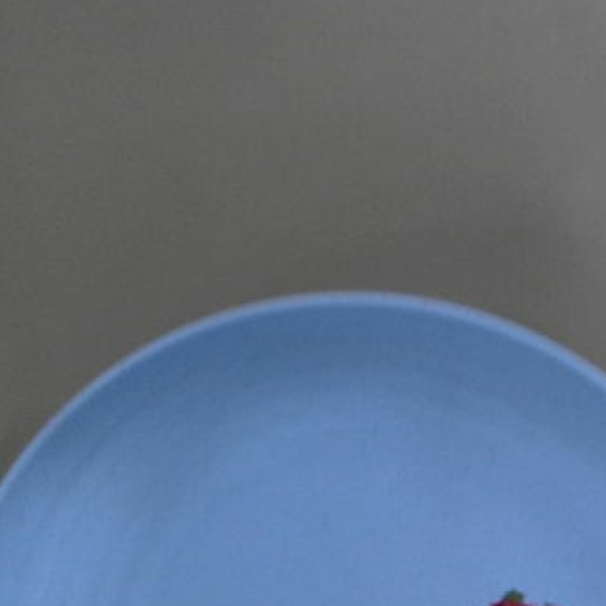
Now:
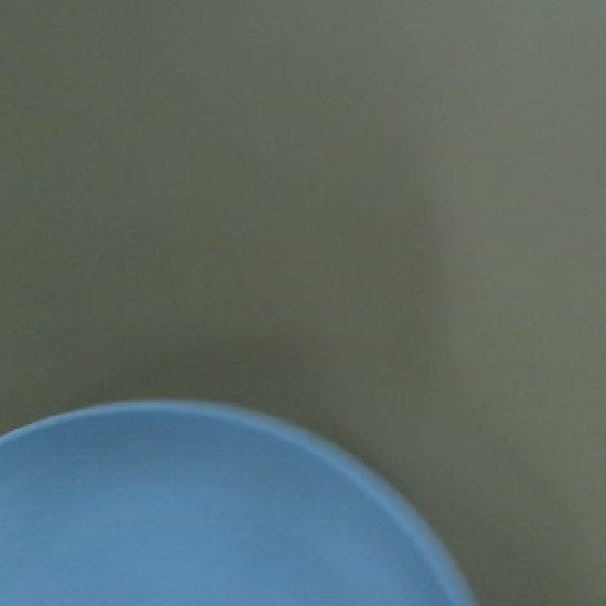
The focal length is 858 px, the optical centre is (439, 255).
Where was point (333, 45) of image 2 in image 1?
[218, 150]
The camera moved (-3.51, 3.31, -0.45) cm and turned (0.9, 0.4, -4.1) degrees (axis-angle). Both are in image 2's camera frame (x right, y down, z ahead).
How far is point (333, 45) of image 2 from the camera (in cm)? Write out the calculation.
In image 1: (218, 150)
Lens distortion: small
With the camera's turn undone = (218, 150) rotated by (-0.9, -0.4, 4.1) degrees = (220, 148)
Disparity in x = 220 - 333 = -113 px
Pixels from centre = 220 - 439 = -219 px
Depth = (focal length * move right - pixels from centre * move ahead) / disparity = (858 * (-3.51) - (-219) * (-0.45)) / (-113) = (-3011.58 - 98.55) / (-113) = -3110.13 / (-113) = 27.5 cm
